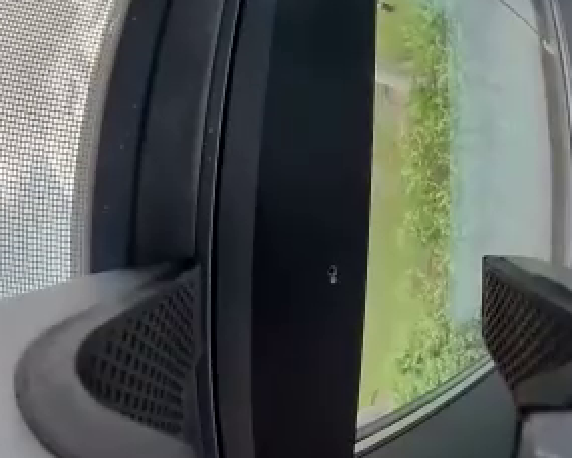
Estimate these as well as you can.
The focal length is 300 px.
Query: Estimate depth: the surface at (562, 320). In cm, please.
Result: ~4.9cm.
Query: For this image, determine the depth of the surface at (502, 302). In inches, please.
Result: ~2.9in.
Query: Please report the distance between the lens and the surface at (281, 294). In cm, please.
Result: ~12.7cm.
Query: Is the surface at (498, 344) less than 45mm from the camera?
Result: No.
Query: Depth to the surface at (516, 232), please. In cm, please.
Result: ~47.3cm.
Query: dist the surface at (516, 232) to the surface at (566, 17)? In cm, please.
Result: ~64.1cm.
